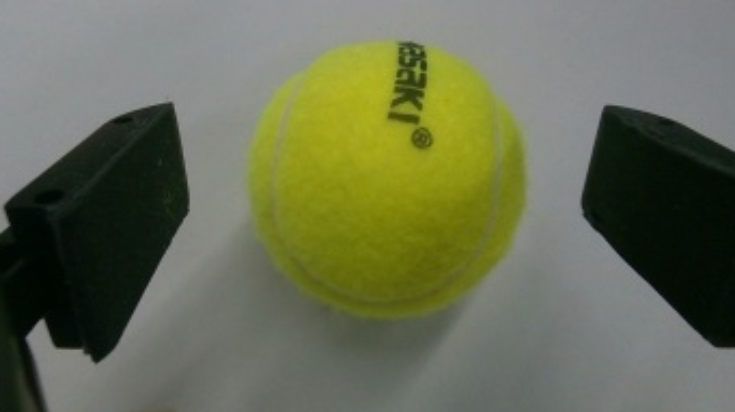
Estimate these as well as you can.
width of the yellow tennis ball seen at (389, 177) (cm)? about 6.1 cm
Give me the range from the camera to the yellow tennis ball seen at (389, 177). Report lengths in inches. about 3.4 in
